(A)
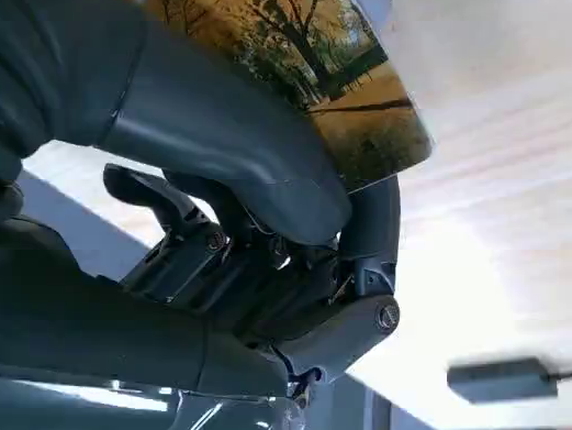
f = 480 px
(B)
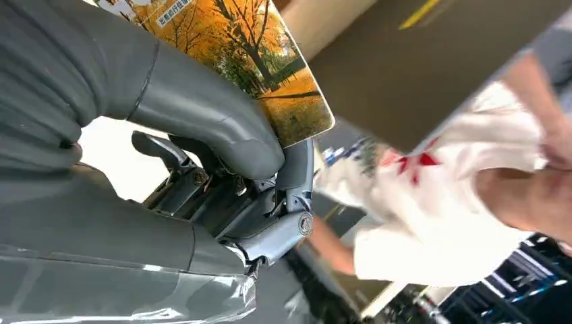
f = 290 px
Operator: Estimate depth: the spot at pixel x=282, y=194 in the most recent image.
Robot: 13.1 cm
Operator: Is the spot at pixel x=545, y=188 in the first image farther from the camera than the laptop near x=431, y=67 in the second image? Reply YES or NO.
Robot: NO
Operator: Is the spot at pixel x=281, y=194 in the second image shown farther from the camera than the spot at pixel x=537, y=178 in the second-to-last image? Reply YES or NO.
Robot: NO
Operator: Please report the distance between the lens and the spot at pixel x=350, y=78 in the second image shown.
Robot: 35.4 cm
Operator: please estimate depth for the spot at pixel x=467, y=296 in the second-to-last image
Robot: 25.1 cm
